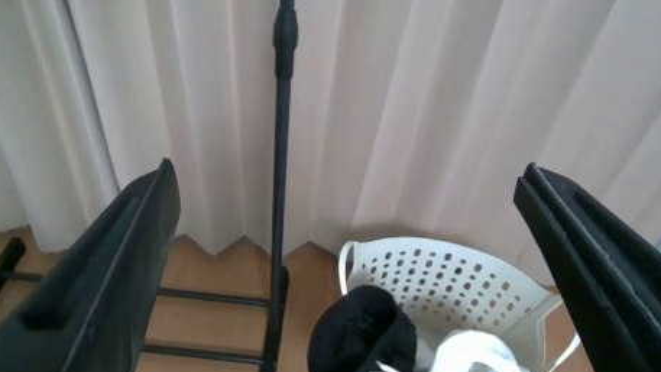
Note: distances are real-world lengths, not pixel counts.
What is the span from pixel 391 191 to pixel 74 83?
75.4 centimetres

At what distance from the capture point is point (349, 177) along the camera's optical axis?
1.16 m

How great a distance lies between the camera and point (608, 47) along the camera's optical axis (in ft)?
2.92

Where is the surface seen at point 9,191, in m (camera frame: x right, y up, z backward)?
(-0.857, -0.015, -1.225)

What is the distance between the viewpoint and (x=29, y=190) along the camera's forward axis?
1.14 m

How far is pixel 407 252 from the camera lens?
3.546 ft

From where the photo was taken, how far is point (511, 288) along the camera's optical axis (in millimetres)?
1039

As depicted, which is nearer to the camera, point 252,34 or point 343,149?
point 252,34

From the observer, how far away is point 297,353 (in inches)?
46.17

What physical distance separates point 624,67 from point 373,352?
715 millimetres

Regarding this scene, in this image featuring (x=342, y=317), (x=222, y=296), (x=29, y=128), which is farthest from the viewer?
(x=222, y=296)

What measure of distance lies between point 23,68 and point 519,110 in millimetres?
1039

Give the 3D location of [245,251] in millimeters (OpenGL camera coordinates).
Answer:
(-253, -193, -1388)

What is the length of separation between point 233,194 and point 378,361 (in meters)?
0.62

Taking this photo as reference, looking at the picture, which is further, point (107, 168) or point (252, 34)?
point (107, 168)

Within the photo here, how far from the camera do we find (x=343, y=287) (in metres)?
0.86

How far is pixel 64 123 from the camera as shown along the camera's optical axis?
1059 millimetres

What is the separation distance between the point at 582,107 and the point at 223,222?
2.936 ft

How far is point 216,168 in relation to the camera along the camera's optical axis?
1.14 m

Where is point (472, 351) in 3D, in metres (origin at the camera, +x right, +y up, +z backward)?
(0.262, -0.306, -0.871)

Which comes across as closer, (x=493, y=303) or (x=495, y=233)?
(x=493, y=303)

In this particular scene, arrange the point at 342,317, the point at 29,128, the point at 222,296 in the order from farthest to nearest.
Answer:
the point at 222,296
the point at 29,128
the point at 342,317

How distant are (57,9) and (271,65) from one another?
39.8cm
